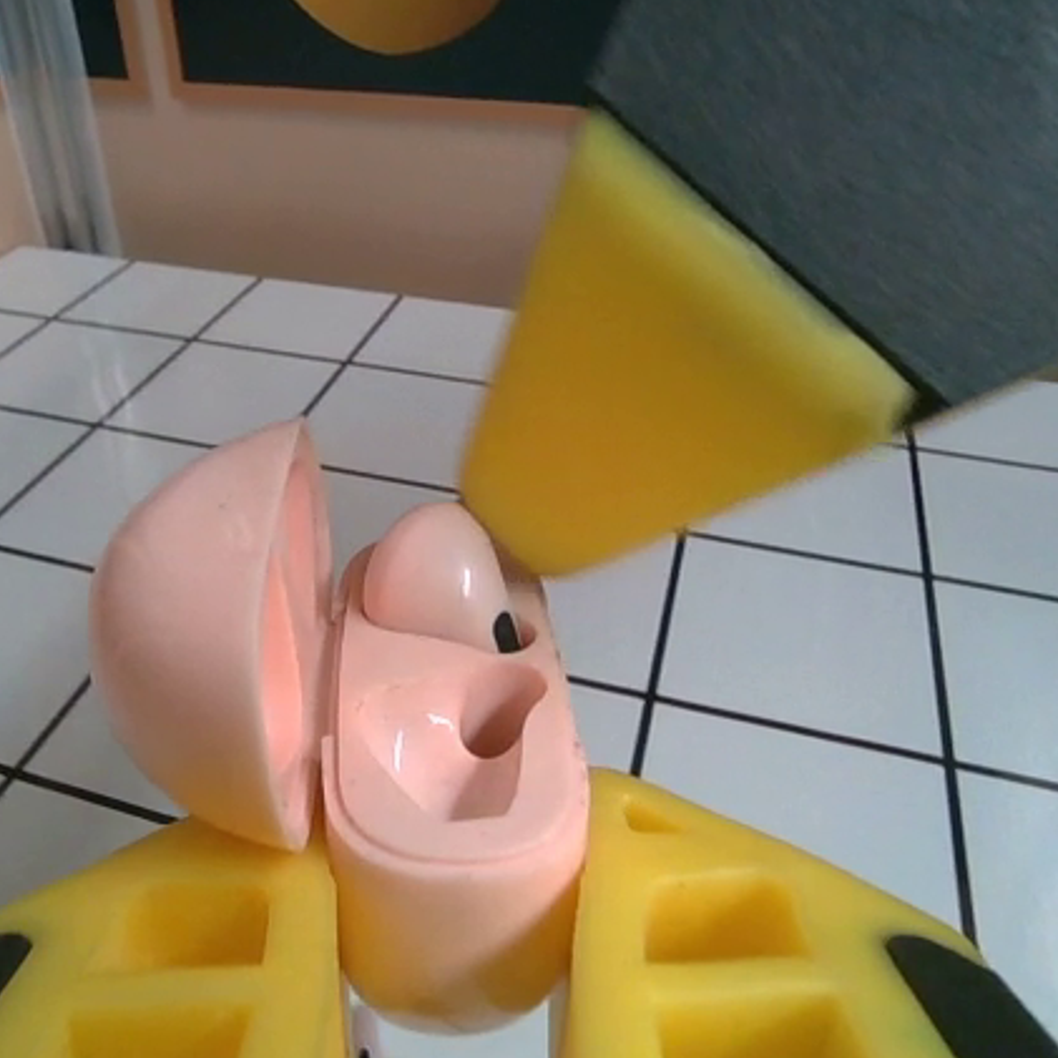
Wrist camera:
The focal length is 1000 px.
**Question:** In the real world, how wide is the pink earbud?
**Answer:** 0.5 in.

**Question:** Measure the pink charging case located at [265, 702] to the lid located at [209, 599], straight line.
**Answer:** 0.3 in.

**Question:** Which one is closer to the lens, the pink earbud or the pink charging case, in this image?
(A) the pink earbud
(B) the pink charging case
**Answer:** (B)

